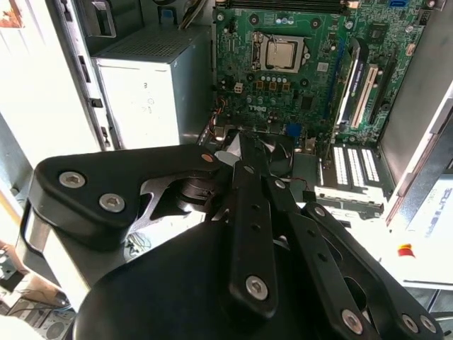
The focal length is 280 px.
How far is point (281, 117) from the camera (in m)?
0.426
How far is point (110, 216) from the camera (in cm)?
7.1
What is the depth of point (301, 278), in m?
0.078
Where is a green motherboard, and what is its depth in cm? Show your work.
Location: (287, 66)
Opposite edges: (217, 83), (404, 74)
Apparent size = √((404 − 217)² + (83 − 74)²) = 187 px
Real size ≈ 24.6 cm
Depth = focal length × real size ÷ apparent size = 280 × 24.6 ÷ 187 = 36.8 cm
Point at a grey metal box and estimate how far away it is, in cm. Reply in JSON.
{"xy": [156, 77], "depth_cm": 27.3}
